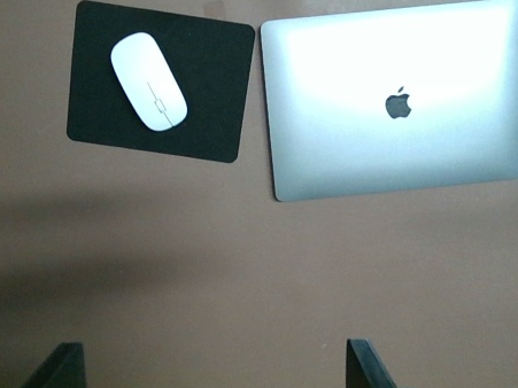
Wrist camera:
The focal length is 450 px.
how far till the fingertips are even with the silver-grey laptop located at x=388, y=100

That'd be 36.8 centimetres.

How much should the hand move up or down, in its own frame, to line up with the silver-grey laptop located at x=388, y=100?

You'd move 12.7 centimetres up.

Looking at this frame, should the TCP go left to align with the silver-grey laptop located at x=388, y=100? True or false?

false

